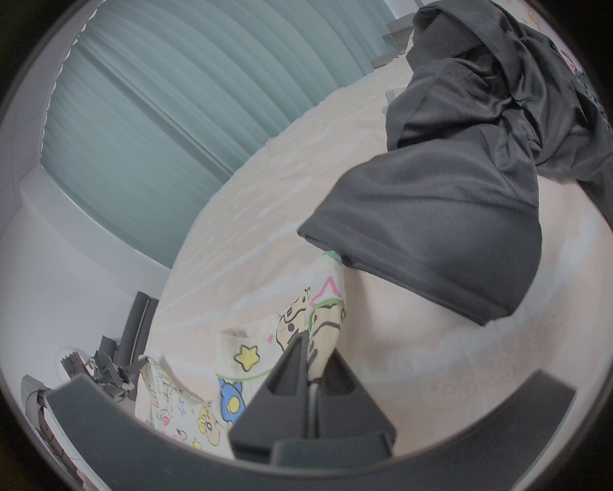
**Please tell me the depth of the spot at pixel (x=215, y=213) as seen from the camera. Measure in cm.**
about 59.5 cm

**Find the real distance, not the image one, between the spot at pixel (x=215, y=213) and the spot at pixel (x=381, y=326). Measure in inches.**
about 26.5 in

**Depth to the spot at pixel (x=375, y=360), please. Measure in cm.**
about 7.2 cm

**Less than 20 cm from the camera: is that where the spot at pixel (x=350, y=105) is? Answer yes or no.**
no

